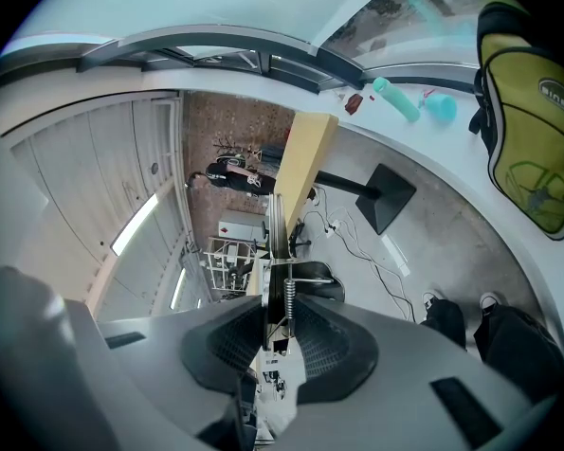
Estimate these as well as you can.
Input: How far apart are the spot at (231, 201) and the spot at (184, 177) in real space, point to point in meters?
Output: 1.32
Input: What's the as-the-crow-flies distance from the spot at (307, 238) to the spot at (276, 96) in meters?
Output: 1.88
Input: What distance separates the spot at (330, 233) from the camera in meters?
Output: 1.52
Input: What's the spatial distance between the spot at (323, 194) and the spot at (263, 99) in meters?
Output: 1.40
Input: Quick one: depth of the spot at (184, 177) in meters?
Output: 2.95
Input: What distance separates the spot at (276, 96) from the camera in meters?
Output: 1.34
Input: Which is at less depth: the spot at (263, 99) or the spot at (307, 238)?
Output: spot at (263, 99)
